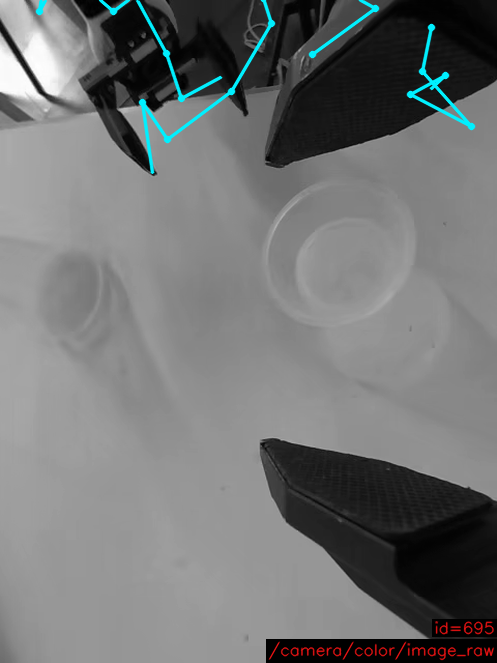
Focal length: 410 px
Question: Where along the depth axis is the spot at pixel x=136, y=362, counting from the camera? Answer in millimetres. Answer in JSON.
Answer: {"answer_mm": 376}

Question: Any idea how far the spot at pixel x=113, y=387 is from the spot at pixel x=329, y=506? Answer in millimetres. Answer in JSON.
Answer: {"answer_mm": 349}

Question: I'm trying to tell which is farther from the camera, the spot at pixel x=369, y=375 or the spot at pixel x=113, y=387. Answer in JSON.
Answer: {"answer": "spot at pixel x=113, y=387"}

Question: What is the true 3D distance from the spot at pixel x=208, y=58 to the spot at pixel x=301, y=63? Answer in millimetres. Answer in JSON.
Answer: {"answer_mm": 288}

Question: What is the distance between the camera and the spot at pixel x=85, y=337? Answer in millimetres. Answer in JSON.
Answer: {"answer_mm": 404}

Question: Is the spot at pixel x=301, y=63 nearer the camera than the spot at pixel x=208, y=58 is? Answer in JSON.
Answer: {"answer": true}

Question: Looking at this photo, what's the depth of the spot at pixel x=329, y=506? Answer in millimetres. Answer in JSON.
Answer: {"answer_mm": 65}

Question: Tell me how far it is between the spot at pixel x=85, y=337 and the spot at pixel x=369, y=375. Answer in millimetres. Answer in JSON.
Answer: {"answer_mm": 274}

